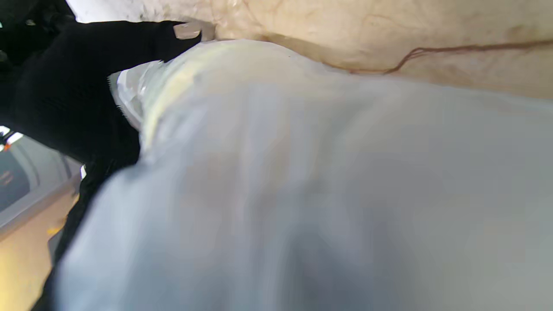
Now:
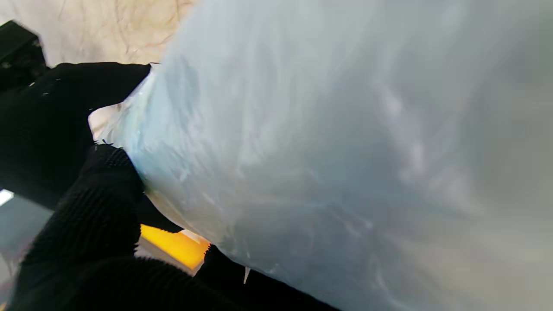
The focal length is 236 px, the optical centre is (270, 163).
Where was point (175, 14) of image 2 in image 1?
out of view
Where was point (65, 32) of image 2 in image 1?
out of view
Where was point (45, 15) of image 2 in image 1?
out of view
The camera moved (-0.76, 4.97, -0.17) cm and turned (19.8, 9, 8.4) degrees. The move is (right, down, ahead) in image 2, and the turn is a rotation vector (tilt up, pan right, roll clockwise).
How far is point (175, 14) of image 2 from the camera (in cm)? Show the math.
In image 1: out of view, so can't triangulate
Depth by eye ≈ 14.6 cm
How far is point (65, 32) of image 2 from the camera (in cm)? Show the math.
In image 1: out of view, so can't triangulate
Depth by eye ≈ 23.6 cm
